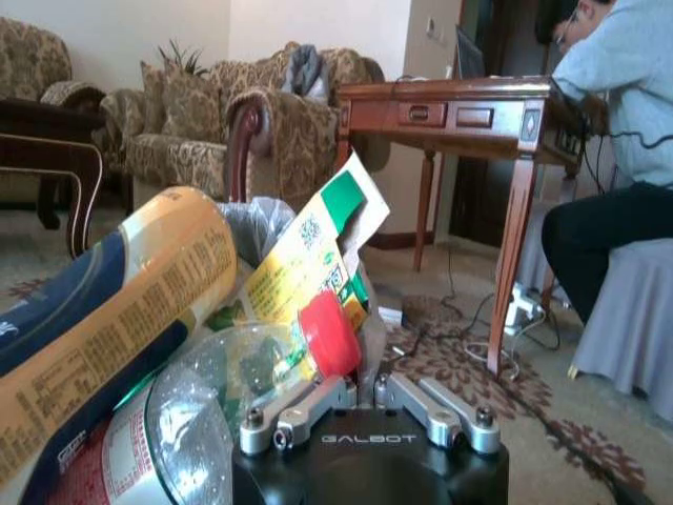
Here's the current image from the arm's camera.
[INFO] sensor-to-point at <244, 226> distance: 0.226 meters.
[INFO] closer to viewer the red cap @ <326, 337> vs the point at <602, 424>: The red cap @ <326, 337>.
[INFO] distance the point at <149, 176> to the red cap @ <326, 337>: 2.250 meters.
[INFO] real distance the point at <107, 114> to the point at <244, 226>: 2.666 meters.
[INFO] proximity winner the point at <107, 114> vs the point at <169, 320>: The point at <169, 320>.
